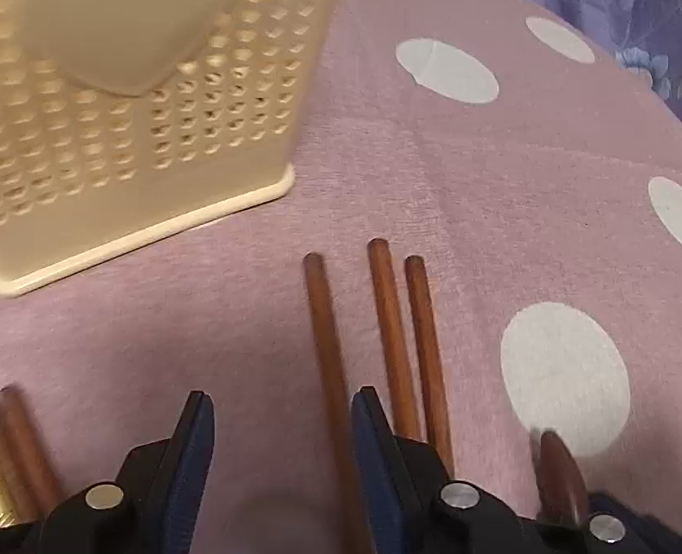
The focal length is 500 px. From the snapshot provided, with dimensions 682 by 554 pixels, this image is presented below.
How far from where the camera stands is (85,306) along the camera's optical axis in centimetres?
15.7

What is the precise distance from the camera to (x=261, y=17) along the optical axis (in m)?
0.12

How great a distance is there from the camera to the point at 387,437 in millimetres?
100

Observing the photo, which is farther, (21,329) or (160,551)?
(21,329)

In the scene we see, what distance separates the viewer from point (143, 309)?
16.3 centimetres

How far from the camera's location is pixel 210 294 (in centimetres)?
17.2

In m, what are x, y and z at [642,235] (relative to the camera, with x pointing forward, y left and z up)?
(0.255, -0.178, 0.024)

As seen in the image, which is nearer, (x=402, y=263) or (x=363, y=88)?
(x=402, y=263)

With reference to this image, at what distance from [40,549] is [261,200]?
157 mm

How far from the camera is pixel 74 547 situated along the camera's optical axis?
6.1 cm

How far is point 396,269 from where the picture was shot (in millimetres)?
197

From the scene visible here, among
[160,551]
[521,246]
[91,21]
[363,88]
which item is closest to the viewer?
[160,551]

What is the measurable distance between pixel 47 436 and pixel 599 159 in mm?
325

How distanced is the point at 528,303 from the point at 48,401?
18.8 cm

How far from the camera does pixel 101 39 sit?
0.10 meters

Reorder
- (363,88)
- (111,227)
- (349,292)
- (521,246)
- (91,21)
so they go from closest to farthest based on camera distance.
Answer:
(91,21) < (111,227) < (349,292) < (521,246) < (363,88)

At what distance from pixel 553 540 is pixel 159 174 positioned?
14.9cm

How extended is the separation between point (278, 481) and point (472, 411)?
73mm

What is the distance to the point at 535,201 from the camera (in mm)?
242

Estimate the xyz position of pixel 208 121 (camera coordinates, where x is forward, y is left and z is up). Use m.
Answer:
(0.147, 0.041, 0.049)

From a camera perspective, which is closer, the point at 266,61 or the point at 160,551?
the point at 160,551

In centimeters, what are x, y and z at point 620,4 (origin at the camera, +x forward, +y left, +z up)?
(67.9, -50.4, 46.7)

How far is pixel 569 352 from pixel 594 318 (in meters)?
0.03
